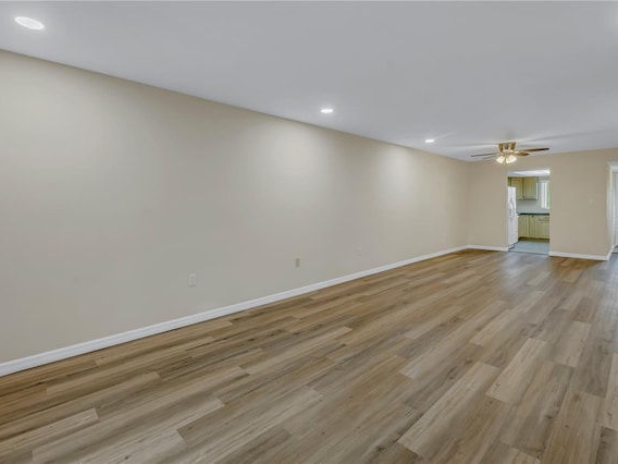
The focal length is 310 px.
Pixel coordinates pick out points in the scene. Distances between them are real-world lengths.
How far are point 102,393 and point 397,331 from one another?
245 centimetres

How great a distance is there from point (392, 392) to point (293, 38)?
8.25 ft

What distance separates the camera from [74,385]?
225 cm

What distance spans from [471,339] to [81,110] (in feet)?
13.0

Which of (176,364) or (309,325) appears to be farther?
(309,325)

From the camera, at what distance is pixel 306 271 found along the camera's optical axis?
4484 millimetres

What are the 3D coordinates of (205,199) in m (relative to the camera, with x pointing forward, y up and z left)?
(3.42, 0.35, 1.13)

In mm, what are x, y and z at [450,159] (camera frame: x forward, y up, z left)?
(7738, 1781, -3497)

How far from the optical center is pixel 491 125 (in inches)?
182

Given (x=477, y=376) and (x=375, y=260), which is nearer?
(x=477, y=376)

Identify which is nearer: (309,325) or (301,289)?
(309,325)

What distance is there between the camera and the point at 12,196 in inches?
94.0

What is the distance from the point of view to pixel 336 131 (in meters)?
4.86

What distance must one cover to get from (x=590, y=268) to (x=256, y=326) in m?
6.30

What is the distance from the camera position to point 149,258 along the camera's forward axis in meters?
3.05

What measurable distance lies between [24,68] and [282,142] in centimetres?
252

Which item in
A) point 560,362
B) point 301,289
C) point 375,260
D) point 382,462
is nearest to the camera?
point 382,462

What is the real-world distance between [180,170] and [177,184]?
5.8 inches

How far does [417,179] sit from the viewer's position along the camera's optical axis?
6.64m

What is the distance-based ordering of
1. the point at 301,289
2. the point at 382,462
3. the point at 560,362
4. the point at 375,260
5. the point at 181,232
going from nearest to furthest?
the point at 382,462 → the point at 560,362 → the point at 181,232 → the point at 301,289 → the point at 375,260

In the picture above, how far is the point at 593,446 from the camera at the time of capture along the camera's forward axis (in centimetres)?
160

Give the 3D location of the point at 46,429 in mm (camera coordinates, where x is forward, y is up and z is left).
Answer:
(1798, -1130, 1503)

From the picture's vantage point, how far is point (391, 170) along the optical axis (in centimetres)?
594
